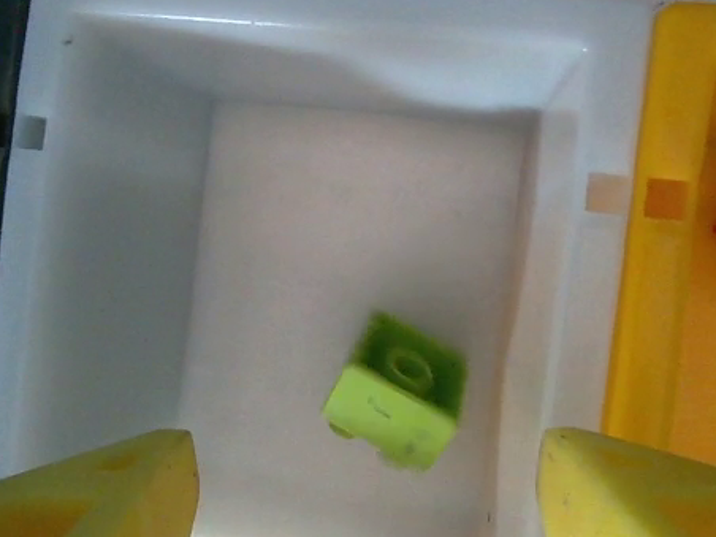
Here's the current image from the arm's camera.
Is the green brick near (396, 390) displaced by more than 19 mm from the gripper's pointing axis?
Yes
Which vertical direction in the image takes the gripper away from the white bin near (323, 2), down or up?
down
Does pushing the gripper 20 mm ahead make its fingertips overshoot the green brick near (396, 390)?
No
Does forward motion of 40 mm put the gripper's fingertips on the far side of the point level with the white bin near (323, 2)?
No
